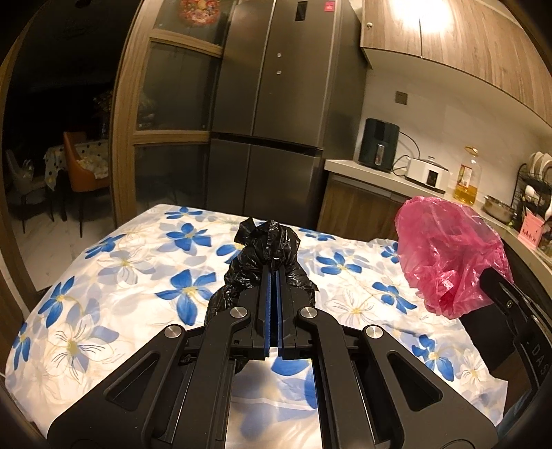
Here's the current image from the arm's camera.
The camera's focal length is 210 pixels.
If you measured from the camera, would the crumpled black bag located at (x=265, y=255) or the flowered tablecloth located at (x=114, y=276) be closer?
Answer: the crumpled black bag
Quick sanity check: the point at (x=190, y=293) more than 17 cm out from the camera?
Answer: yes
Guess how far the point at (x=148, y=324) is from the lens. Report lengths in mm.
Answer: approx. 197 mm
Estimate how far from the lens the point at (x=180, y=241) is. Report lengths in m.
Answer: approx. 0.382 m
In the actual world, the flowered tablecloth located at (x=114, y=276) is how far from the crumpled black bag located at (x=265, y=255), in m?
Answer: approx. 0.277 m
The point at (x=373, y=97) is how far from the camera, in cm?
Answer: approx. 116.5 cm
